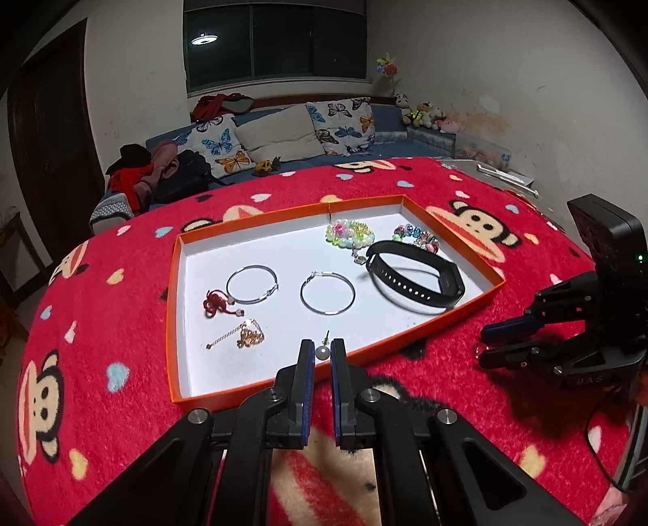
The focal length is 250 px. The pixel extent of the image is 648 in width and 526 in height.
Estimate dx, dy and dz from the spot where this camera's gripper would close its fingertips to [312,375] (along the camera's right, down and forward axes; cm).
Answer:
(-0.5, 0.3, -3.4)

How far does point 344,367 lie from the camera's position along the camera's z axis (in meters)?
0.097

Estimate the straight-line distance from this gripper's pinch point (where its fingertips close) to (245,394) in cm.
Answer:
5.9

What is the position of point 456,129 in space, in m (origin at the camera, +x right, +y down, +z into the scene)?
(1.143, -1.317, 1.637)

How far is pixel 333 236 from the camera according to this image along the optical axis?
0.917 ft

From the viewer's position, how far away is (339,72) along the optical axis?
83.01 inches

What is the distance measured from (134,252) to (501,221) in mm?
587

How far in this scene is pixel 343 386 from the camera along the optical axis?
0.086m

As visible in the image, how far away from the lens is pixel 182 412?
14.0 centimetres

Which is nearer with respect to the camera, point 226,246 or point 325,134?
point 226,246

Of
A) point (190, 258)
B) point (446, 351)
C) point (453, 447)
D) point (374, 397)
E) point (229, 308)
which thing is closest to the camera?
point (453, 447)

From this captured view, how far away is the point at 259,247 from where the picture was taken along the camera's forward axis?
0.890 ft

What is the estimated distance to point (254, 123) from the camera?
1410mm

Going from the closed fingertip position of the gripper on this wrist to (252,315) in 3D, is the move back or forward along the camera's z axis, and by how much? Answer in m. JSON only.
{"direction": "forward", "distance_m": 0.074}

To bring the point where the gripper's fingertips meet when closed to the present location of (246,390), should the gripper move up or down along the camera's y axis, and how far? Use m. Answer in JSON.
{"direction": "down", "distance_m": 0.030}

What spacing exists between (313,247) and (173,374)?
0.192 meters

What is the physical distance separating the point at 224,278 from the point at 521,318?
0.280 m

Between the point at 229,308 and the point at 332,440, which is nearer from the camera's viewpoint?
the point at 332,440

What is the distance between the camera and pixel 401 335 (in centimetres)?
16.0

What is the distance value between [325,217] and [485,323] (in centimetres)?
21.9

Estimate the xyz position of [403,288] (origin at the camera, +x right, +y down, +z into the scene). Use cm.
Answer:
(6.7, 0.6, 20.6)

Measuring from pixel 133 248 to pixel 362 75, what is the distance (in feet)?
10.580

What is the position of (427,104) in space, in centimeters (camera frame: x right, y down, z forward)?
(96.7, -166.0, 174.8)

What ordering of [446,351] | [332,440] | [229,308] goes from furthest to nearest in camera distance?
[229,308]
[446,351]
[332,440]

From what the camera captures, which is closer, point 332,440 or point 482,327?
point 332,440

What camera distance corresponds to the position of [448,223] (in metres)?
0.333

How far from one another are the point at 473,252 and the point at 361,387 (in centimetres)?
22.6
